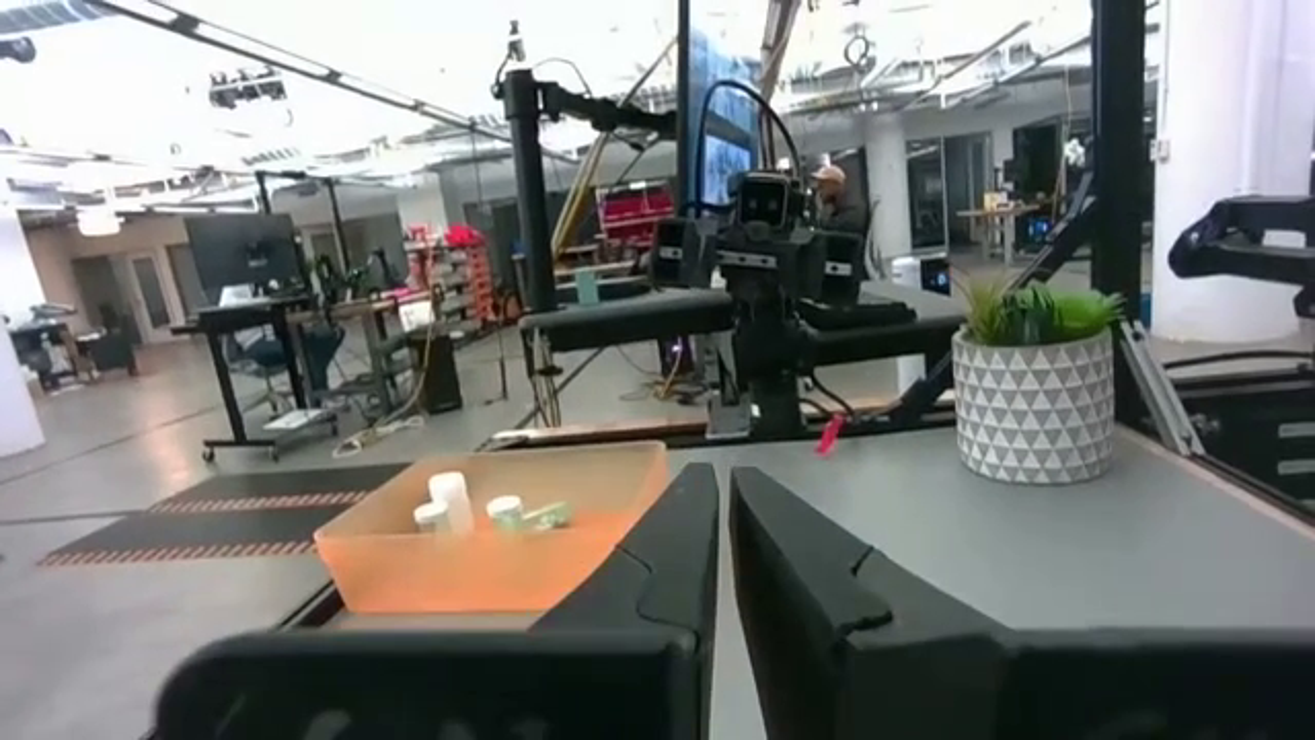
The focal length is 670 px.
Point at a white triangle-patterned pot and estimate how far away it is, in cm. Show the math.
Pixel: (1034, 391)
Edge pixels: (1033, 348), (1033, 482)
Span in the image = 482 - 348 = 134 px
Real span: about 9.5 cm
Distance from the camera = focal length * real span / span in the image = 670 * 9.5 / 134 = 47.5 cm
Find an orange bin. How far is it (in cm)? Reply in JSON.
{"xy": [407, 572], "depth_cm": 43.6}
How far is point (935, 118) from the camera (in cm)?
357.5
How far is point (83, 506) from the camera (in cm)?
256.2
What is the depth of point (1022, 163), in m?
3.456
